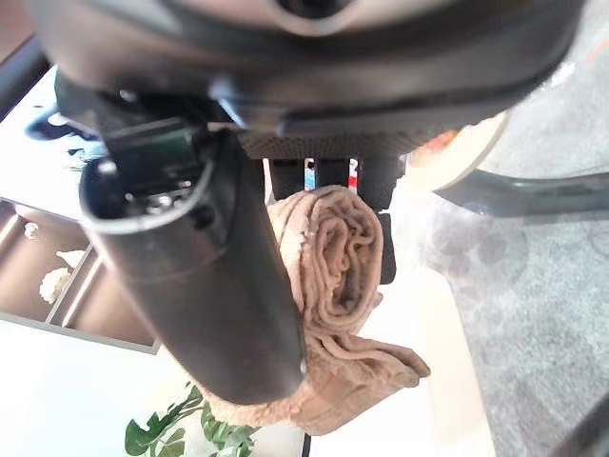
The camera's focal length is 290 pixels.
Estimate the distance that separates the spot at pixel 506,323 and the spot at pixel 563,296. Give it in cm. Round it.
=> 12
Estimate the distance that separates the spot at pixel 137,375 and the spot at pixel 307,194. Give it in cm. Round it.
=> 153
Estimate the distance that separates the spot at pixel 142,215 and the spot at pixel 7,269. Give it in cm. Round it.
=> 177
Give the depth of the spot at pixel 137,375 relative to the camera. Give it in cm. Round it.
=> 128
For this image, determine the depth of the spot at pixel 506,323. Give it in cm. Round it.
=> 63
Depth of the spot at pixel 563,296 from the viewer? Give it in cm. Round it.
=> 55
